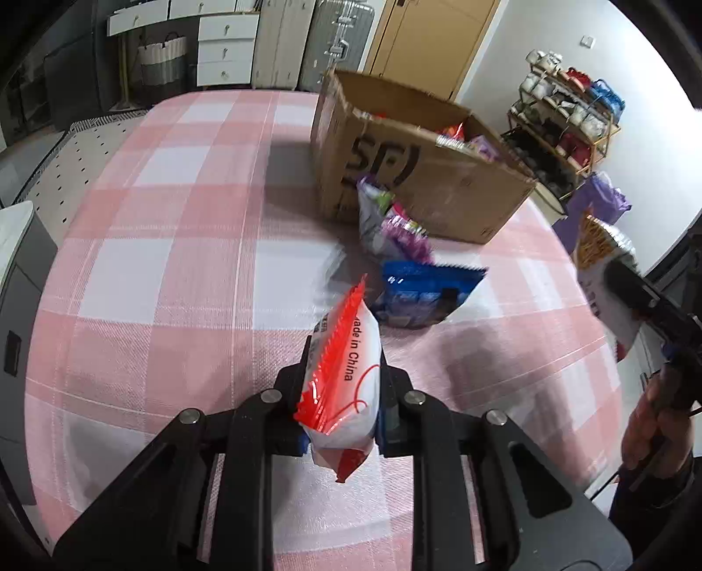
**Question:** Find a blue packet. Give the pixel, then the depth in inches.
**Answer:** 417,294, 7 inches

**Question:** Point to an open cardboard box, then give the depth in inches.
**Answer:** 438,185, 10 inches

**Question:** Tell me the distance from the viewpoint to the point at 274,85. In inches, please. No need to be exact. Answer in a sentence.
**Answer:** The point at 274,85 has a depth from the camera of 71 inches.

